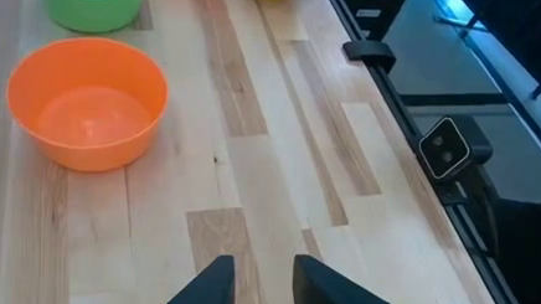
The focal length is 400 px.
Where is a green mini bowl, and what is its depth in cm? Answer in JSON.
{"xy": [93, 5], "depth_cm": 37.7}
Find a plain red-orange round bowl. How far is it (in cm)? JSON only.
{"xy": [87, 89], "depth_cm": 35.8}
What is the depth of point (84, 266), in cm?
28.0
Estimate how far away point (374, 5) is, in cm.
70.5
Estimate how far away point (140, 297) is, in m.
0.28
